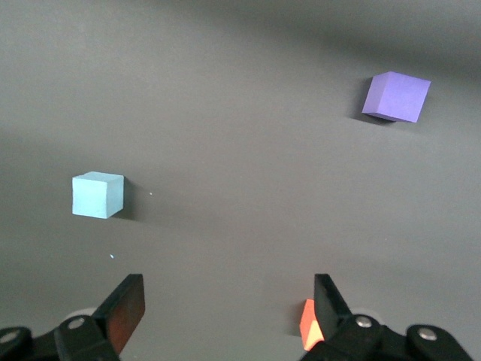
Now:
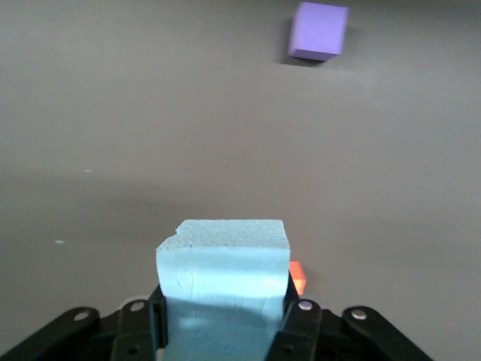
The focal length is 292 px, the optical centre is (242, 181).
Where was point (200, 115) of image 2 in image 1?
[267, 156]
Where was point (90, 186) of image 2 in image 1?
[150, 208]
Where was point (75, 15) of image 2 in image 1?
[165, 49]
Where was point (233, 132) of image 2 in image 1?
[296, 176]
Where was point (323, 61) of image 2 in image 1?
[393, 121]
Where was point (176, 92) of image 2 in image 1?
[249, 132]
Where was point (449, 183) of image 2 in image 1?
out of view
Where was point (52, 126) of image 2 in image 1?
[124, 148]
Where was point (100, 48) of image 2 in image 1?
[183, 82]
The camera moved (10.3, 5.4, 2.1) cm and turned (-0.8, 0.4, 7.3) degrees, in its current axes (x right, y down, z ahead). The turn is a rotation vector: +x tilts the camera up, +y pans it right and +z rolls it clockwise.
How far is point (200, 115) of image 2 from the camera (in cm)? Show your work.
In image 1: (267, 156)
Lens distortion: small
Without the rotation = (267, 156) rotated by (0.8, -0.4, -7.3) degrees = (261, 149)
Parallax in x = 261 − 200 = 61 px
Pixels from centre = 261 − 242 = 19 px
Depth = (focal length × move right − pixels from centre × move ahead) ÷ parallax = (292 × 10.3 − 19 × 2.1) ÷ 61 = (3007.6 − 39.9) ÷ 61 = 2967.7 ÷ 61 = 48.7 cm
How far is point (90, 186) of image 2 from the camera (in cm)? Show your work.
In image 1: (150, 208)
Lens distortion: small
Without the rotation = (150, 208) rotated by (0.8, -0.4, -7.3) degrees = (152, 216)
Parallax in x = 152 − 90 = 62 px
Pixels from centre = 152 − 242 = -90 px
Depth = (focal length × move right − pixels from centre × move ahead) ÷ parallax = (292 × 10.3 − (-90) × 2.1) ÷ 62 = (3007.6 − (-189)) ÷ 62 = 3196.6 ÷ 62 = 51.6 cm
